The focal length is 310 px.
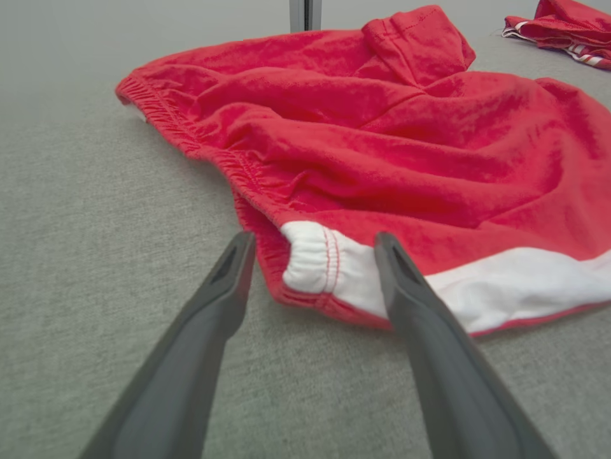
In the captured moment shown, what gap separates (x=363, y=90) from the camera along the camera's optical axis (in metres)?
0.181

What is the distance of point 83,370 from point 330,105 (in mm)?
174

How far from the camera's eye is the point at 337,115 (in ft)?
0.617

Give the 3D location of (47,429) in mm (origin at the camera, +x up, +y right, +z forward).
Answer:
(-68, -88, 109)

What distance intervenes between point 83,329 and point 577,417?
19.2cm

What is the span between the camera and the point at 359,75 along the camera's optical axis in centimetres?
21.8

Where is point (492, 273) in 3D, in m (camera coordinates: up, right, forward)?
(-0.019, 0.079, 0.128)

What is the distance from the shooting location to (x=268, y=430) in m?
0.109

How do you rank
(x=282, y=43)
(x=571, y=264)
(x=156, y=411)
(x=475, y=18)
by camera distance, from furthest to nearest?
(x=475, y=18)
(x=282, y=43)
(x=571, y=264)
(x=156, y=411)

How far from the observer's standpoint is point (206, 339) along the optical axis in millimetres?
69

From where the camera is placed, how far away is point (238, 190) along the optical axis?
0.150m

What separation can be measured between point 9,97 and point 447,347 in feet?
1.252

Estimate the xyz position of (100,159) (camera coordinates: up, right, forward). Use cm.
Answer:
(4.3, -12.6, 19.7)

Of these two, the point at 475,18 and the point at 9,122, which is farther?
the point at 475,18

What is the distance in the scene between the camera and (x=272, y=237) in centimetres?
14.1

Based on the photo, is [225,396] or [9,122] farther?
[9,122]

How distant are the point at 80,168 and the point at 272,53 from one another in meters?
0.151

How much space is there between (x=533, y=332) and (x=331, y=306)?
0.300 feet

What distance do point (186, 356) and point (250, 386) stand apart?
0.201 feet

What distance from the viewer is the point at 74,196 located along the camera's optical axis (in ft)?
0.575

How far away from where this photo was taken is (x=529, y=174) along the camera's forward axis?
16.5cm

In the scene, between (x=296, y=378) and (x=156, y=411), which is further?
(x=296, y=378)

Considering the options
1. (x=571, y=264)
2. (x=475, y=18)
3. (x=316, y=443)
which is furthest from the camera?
(x=475, y=18)
